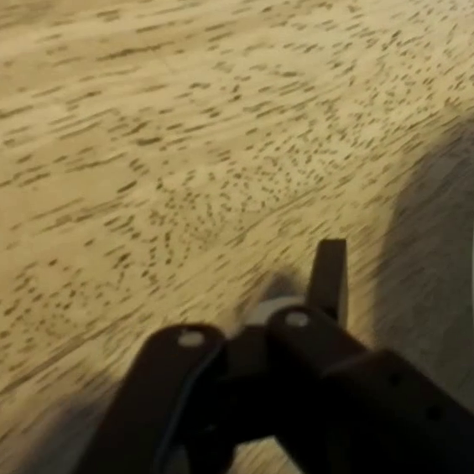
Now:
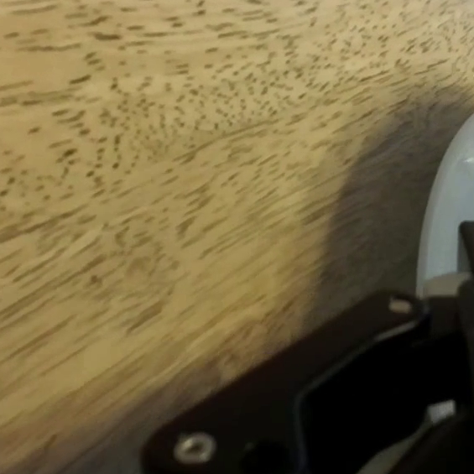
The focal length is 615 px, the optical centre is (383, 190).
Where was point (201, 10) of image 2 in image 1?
[237, 95]
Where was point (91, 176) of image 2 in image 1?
[145, 276]
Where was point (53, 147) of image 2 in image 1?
[108, 255]
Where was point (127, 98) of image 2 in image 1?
[173, 195]
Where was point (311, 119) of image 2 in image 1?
[360, 178]
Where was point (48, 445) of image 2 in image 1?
out of view
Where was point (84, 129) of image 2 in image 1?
[135, 233]
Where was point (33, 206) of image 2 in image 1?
[94, 314]
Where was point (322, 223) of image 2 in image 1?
[382, 280]
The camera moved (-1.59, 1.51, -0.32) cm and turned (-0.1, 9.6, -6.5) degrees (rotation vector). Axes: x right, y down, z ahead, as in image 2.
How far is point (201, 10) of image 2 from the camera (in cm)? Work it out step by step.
Same point in image 1: (237, 95)
Lens distortion: small
Without the rotation = (237, 95) rotated by (0.1, -9.6, 6.5) degrees = (135, 66)
Disparity in x = 135 - 201 = -66 px
Pixels from centre = 135 - 383 = -248 px
Depth = (focal length * move right - pixels from centre * move ahead) / disparity = (615 * (-1.59) - (-248) * (-0.32)) / (-66) = (-977.85 - 79.36) / (-66) = -1057.21 / (-66) = 16.0 cm
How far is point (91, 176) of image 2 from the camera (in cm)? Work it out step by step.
Same point in image 1: (145, 276)
Lens distortion: small
Without the rotation = (145, 276) rotated by (0.1, -9.6, 6.5) degrees = (8, 246)
Disparity in x = 8 - 91 = -83 px
Pixels from centre = 8 - 383 = -375 px
Depth = (focal length * move right - pixels from centre * move ahead) / disparity = (615 * (-1.59) - (-375) * (-0.32)) / (-83) = (-977.85 - 120) / (-83) = -1097.85 / (-83) = 13.2 cm
